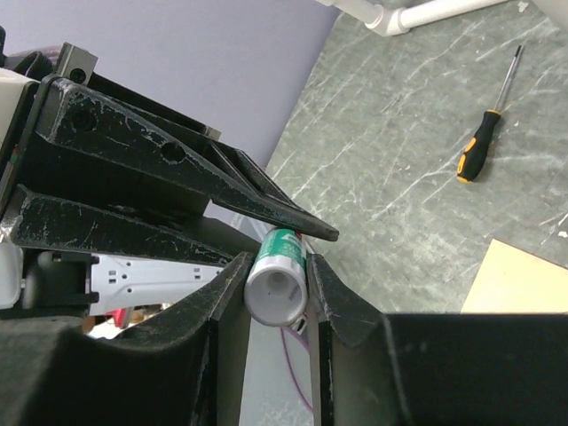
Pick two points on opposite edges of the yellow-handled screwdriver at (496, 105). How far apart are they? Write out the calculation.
Real size ≈ 16.1 cm
Opposite edges: (463, 181), (522, 48)
Size in pixels = √((522 − 463)² + (181 − 48)²) = 145 px
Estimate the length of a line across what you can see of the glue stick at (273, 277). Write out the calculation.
Real size ≈ 1.7 cm
Opposite edges: (248, 277), (305, 277)
Size in pixels = 305 − 248 = 57 px
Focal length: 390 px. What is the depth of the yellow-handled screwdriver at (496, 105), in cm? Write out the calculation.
Depth = focal length × real size ÷ size in pixels = 390 × 16.1 ÷ 145 = 43.3 cm
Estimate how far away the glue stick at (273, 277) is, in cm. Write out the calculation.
Depth = focal length × real size ÷ size in pixels = 390 × 1.7 ÷ 57 = 11.6 cm
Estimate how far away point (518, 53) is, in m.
0.426
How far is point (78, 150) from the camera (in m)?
0.135
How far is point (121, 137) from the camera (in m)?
0.140
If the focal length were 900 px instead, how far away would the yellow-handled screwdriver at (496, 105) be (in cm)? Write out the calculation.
Depth = focal length × real size ÷ size in pixels = 900 × 16.1 ÷ 145 = 99.9 cm
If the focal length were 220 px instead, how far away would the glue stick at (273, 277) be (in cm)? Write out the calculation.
Depth = focal length × real size ÷ size in pixels = 220 × 1.7 ÷ 57 = 6.6 cm
